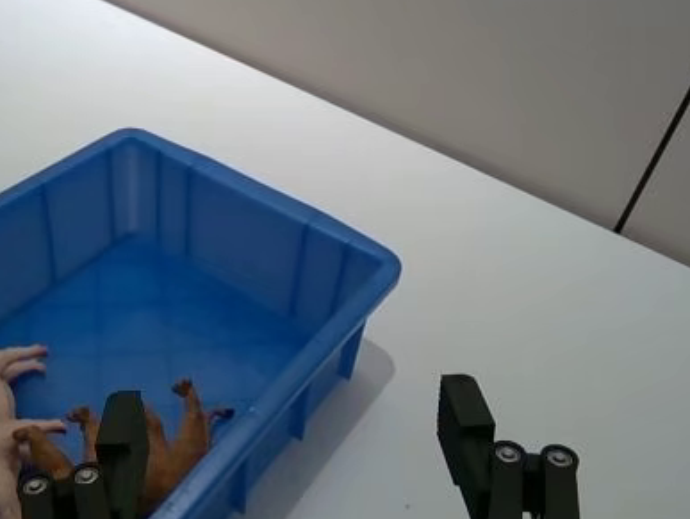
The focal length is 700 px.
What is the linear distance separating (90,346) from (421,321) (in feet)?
0.616

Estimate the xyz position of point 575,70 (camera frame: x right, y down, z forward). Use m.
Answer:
(0.156, -0.129, 0.491)

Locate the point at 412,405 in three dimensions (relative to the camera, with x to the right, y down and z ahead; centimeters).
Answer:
(3.4, 7.5, 36.9)

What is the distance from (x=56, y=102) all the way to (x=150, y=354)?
0.897 feet

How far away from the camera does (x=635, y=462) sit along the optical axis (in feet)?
1.234

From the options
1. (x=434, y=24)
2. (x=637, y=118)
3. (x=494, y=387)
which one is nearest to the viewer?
(x=494, y=387)

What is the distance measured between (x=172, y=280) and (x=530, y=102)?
29.1 centimetres

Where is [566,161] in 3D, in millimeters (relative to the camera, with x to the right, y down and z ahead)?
(160, -72, 527)

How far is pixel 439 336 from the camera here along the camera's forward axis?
413 millimetres

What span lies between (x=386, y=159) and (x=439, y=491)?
28.0 cm

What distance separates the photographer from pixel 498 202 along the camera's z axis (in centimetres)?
52.9

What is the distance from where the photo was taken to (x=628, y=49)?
0.466m

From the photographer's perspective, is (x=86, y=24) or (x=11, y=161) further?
(x=86, y=24)

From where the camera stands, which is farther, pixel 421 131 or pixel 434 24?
pixel 421 131

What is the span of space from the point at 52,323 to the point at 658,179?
1.323ft

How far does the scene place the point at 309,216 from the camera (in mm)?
356

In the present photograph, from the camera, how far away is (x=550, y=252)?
492mm

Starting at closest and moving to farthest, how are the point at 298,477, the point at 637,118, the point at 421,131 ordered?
1. the point at 298,477
2. the point at 637,118
3. the point at 421,131

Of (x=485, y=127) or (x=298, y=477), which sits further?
(x=485, y=127)

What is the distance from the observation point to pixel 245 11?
616 millimetres

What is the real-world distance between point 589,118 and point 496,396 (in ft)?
0.735

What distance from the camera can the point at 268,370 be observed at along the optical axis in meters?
0.369

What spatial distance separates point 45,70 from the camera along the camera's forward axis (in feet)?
1.841
